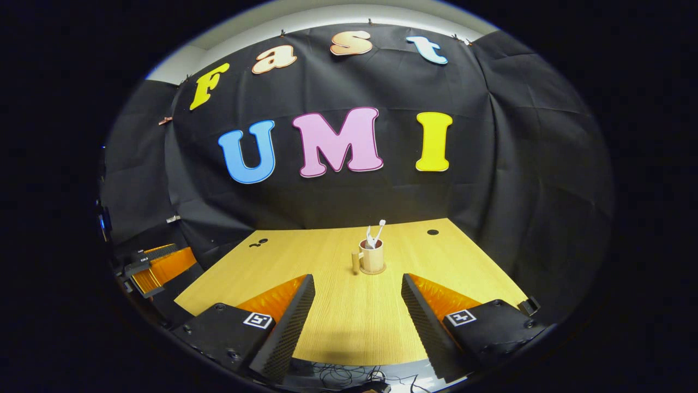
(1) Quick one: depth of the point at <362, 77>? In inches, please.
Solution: Approx. 22.5 in
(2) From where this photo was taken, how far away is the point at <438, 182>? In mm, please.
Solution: Approx. 744 mm
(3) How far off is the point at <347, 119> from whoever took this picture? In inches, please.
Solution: Approx. 25.8 in
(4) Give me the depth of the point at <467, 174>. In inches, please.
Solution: Approx. 28.0 in
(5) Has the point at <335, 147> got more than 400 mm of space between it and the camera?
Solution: Yes
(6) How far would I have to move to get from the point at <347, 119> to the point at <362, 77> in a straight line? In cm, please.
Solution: Approx. 24.3 cm
